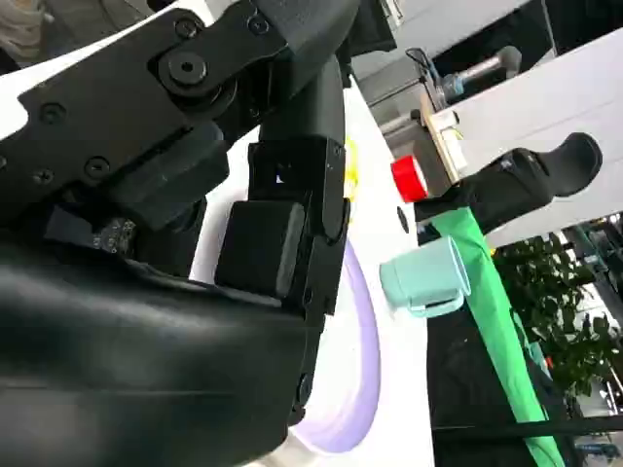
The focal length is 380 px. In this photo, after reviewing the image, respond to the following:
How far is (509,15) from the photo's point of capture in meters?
2.869

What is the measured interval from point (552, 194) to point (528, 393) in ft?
2.708

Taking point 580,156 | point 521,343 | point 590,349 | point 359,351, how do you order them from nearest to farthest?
point 359,351
point 521,343
point 580,156
point 590,349

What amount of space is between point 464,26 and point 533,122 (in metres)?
1.311

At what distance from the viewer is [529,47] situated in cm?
295.9

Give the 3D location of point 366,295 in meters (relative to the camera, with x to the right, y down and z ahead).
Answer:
(0.050, 0.053, 0.349)

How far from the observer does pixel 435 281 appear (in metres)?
0.458

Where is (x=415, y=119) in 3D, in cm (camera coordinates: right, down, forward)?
(56.6, -64.7, 208.2)

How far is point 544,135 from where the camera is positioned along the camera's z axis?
2078 millimetres

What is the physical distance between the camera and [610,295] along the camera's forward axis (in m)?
4.207

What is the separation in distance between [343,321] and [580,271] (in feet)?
15.424

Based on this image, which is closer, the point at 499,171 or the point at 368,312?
the point at 368,312

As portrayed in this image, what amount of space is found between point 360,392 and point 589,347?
456.3cm

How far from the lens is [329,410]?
265 millimetres

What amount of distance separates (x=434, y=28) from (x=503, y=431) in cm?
300.0

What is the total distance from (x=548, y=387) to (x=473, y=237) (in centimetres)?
54.7

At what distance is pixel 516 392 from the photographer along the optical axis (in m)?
0.766

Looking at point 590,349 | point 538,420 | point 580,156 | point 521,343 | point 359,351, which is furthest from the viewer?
point 590,349

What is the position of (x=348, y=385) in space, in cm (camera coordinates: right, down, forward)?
(2.8, 11.3, 29.0)

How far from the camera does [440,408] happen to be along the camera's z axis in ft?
2.678

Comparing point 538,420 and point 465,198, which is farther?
point 465,198

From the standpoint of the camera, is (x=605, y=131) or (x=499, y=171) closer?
(x=499, y=171)

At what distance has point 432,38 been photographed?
2.954 meters
